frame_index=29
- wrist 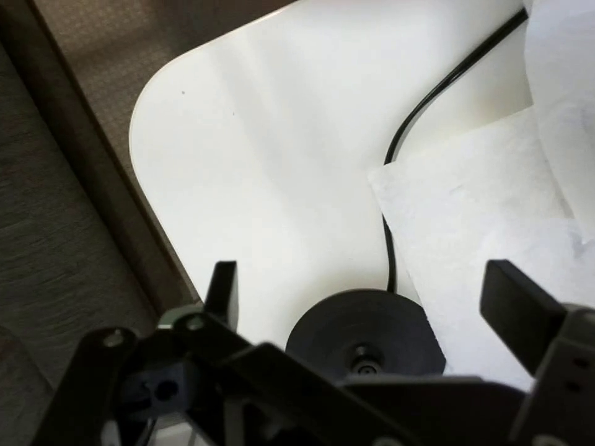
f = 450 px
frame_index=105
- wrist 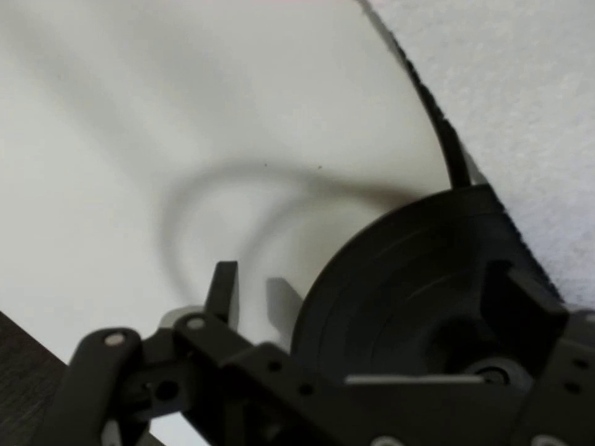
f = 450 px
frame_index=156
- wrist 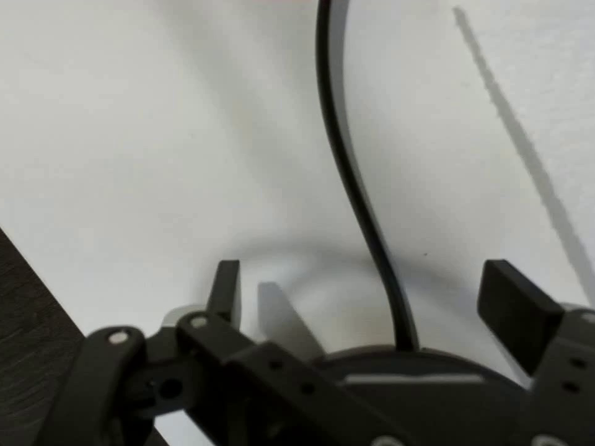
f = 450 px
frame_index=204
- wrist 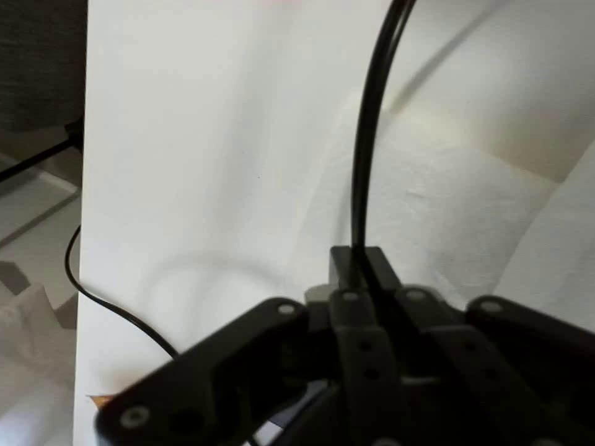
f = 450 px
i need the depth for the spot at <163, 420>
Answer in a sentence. Relative to the camera, the spot at <163, 420> sits at a depth of 0.082 m.
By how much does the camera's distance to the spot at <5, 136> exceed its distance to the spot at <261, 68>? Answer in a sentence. From the camera, the spot at <5, 136> is more distant than the spot at <261, 68> by 0.975 m.
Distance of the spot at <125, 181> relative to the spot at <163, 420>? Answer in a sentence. A straight line from the spot at <163, 420> to the spot at <125, 181> would be 0.316 m long.
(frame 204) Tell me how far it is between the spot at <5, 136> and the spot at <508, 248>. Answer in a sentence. The distance of the spot at <5, 136> from the spot at <508, 248> is about 1.395 m.
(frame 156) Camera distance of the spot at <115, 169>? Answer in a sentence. The image puts the spot at <115, 169> at a depth of 0.172 m.
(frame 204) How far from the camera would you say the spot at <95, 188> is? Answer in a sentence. The distance between the lens and the spot at <95, 188> is 0.382 m.
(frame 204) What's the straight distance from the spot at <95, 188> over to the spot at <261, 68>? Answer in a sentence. The distance of the spot at <95, 188> from the spot at <261, 68> is about 0.192 m.
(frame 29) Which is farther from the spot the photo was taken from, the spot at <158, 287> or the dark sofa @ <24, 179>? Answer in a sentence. Between the spot at <158, 287> and the dark sofa @ <24, 179>, the more distant from the lens is the spot at <158, 287>.
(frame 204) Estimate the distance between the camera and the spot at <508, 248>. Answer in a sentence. Along the camera's viewing axis, the spot at <508, 248> is 0.281 m out.
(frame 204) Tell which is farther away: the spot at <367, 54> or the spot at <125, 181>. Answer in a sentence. Between the spot at <367, 54> and the spot at <125, 181>, the more distant from the lens is the spot at <125, 181>.
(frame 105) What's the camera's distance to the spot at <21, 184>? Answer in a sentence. The camera depth at the spot at <21, 184> is 0.170 m.
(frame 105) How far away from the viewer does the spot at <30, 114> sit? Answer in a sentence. Looking through the camera, the spot at <30, 114> is about 0.159 m away.
